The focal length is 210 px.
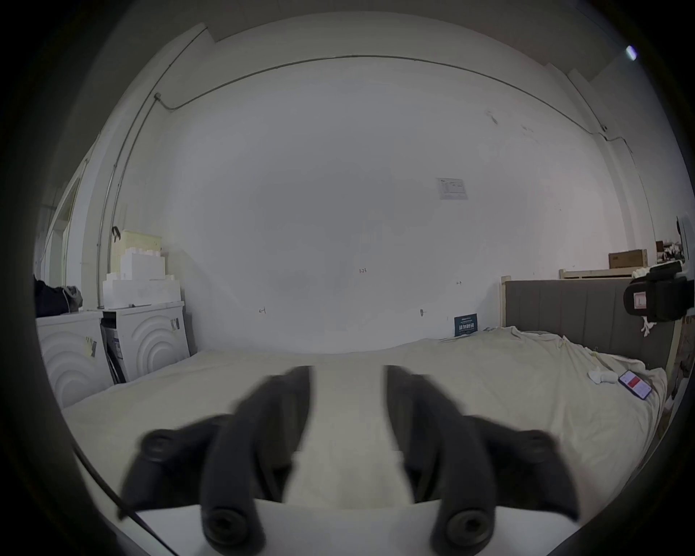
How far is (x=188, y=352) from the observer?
1.084 meters

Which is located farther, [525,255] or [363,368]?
[525,255]

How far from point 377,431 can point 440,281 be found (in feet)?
3.224

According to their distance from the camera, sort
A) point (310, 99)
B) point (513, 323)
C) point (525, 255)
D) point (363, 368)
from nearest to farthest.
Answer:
1. point (363, 368)
2. point (513, 323)
3. point (525, 255)
4. point (310, 99)

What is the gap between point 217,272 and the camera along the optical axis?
123.1cm

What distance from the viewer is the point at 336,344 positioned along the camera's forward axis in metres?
1.192

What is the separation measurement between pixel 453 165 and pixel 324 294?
1269 millimetres

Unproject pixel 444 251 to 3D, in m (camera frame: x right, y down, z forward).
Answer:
(0.607, -0.169, 1.194)

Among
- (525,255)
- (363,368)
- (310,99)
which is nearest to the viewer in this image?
(363,368)

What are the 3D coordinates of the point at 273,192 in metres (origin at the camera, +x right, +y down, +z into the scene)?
(-0.499, -0.579, 1.237)

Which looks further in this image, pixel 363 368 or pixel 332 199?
pixel 332 199

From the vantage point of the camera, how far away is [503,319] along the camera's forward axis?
43.09 inches

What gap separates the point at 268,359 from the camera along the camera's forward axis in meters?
1.014

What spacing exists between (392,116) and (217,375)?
198.6 centimetres

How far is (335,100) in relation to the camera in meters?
1.251

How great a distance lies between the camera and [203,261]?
4.059ft

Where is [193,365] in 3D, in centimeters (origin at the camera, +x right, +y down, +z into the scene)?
(-81.6, 46.0, 81.8)

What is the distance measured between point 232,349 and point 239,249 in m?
0.671

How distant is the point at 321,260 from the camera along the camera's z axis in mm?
1214

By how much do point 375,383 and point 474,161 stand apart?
160.7cm

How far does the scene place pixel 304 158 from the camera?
1238 millimetres

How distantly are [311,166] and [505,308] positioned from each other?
5.227 feet
